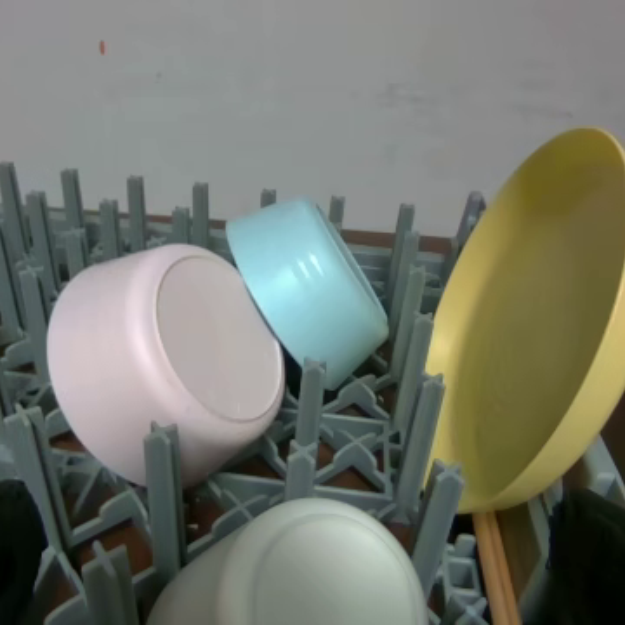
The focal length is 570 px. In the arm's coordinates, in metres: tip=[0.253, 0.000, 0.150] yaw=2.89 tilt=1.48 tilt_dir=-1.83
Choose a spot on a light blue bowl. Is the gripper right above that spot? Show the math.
Light blue bowl: at (313, 294)
Going straight down, the gripper lands: below the image
Error right in the image ≈ 0.014 m
Error up in the image ≈ 0.183 m
Image right, in the arm's axes = (cos(yaw), sin(yaw)) = (cos(2.89), sin(2.89)) = (-0.969, 0.249)
Image up, in the arm's axes = (-sin(yaw), cos(yaw)) = (-0.249, -0.969)
Move = error right * image right + error up * image up = 0.014 * (-0.969, 0.249) + 0.183 * (-0.249, -0.969) = (-0.059, -0.174) m
Target = tip + move = (0.253, 0.000) + (-0.059, -0.174) = (0.194, -0.174) m
Distance to move = sqrt((-0.059)^2 + (-0.174)^2) = 0.184 m
Lined up (within 0.02 m)? 0.184 >= 0.02, so no
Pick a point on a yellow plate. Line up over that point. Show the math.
Yellow plate: at (552, 287)
Going straight down, the gripper lands: below the image
Error right in the image ≈ 0.125 m
Error up in the image ≈ 0.169 m
Image right, in the arm's axes = (cos(yaw), sin(yaw)) = (cos(2.89), sin(2.89)) = (-0.969, 0.249)
Image up, in the arm's axes = (-sin(yaw), cos(yaw)) = (-0.249, -0.969)
Move = error right * image right + error up * image up = 0.125 * (-0.969, 0.249) + 0.169 * (-0.249, -0.969) = (-0.163, -0.133) m
Target = tip + move = (0.253, 0.000) + (-0.163, -0.133) = (0.090, -0.133) m
Distance to move = sqrt((-0.163)^2 + (-0.133)^2) = 0.210 m
Lined up to begin with (within 0.02 m)? 0.210 >= 0.02, so no
